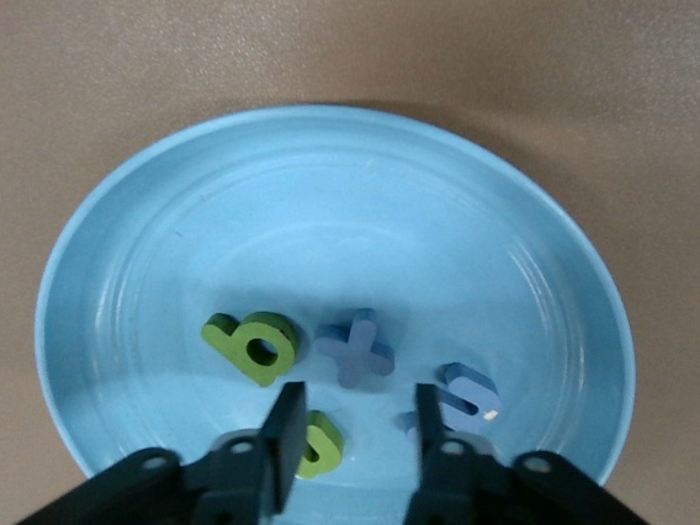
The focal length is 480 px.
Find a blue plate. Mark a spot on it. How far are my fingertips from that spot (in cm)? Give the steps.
Where the fingertips would meet: pixel (358, 427), depth ≈ 16.4 cm
Blue plate: pixel (360, 192), depth ≈ 15.1 cm
Forward = object depth − fingertip depth = 15.1 − 16.4 = -1.3 cm
Right of the fingertips ≈ 0.2 cm
Down from the fingertips ≈ -7.9 cm
Total distance = √(forward² + right² + down²) = √((-1.3)² + 0.2² + (-7.9)²) = 8.0 cm
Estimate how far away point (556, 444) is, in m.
0.18
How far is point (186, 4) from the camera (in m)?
0.14
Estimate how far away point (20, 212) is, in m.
0.17
